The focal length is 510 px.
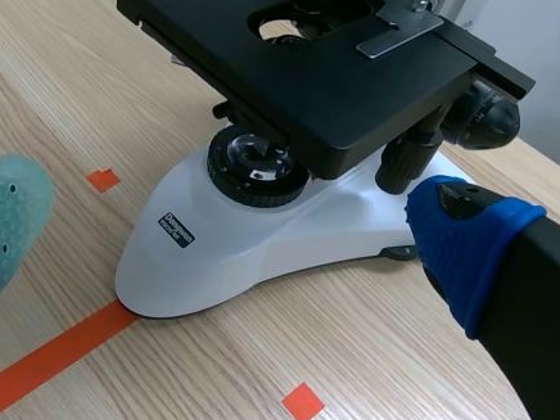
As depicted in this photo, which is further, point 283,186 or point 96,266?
point 96,266

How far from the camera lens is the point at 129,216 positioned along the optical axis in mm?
368

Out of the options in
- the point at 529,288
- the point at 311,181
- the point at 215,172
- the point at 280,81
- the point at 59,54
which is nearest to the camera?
the point at 529,288

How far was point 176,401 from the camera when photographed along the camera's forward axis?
0.296 m

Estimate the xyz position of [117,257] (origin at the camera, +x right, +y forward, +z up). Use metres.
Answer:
(-0.112, 0.345, -0.033)

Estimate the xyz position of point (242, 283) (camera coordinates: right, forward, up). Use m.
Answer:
(-0.024, 0.318, -0.046)

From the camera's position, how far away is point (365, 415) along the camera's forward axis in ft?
1.049

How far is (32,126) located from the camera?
0.399 metres

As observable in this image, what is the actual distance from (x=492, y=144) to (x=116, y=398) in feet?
0.913

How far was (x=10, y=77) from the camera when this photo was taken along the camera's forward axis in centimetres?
42.8

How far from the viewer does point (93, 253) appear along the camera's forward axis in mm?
342

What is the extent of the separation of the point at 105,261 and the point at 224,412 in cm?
12.7

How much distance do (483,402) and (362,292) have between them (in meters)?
0.107

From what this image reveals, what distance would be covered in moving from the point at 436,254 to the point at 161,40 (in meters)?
0.164

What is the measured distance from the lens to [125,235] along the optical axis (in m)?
0.357

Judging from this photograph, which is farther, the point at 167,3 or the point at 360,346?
the point at 360,346

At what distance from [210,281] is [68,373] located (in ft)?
0.316

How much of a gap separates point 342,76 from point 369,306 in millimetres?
207

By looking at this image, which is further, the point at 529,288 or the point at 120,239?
the point at 120,239

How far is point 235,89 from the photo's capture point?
0.203 m

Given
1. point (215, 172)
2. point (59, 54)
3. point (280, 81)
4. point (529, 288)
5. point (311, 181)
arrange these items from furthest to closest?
point (59, 54), point (311, 181), point (215, 172), point (280, 81), point (529, 288)

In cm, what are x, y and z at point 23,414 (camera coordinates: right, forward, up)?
(-13.9, 27.2, -11.1)

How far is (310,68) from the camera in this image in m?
0.211
